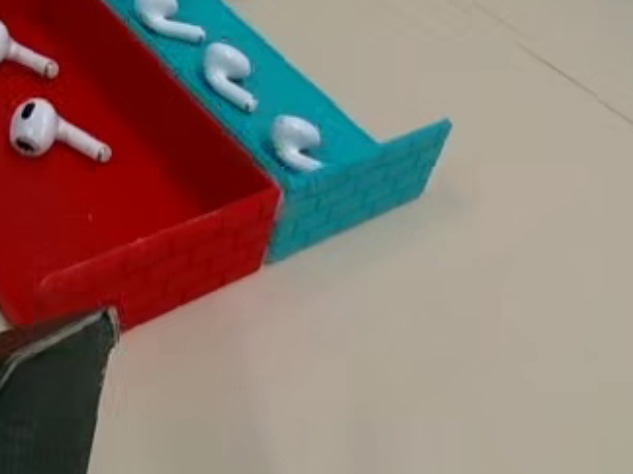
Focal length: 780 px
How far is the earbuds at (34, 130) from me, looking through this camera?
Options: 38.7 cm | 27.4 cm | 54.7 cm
27.4 cm
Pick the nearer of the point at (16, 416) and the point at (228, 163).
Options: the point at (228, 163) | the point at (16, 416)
the point at (16, 416)
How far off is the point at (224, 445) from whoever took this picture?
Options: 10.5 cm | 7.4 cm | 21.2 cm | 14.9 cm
21.2 cm
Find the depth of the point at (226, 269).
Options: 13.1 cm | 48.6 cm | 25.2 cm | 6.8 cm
25.2 cm
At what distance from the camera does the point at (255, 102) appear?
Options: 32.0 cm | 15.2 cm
32.0 cm
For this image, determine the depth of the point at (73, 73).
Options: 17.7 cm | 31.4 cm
31.4 cm
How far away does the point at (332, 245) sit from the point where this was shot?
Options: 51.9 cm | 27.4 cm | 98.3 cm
27.4 cm
